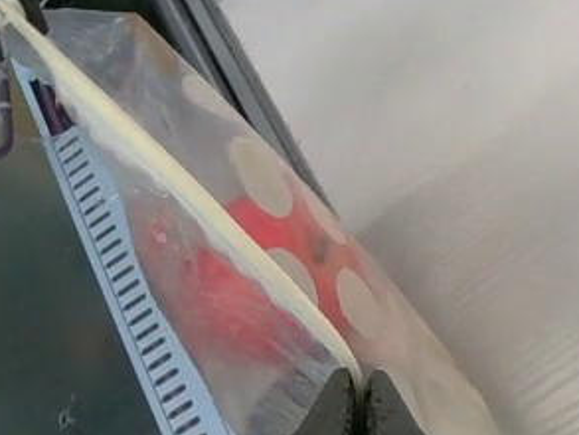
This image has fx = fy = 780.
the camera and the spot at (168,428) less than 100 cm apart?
Yes.
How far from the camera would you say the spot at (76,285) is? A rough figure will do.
Estimated at 52 cm.
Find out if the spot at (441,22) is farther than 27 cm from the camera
Yes.
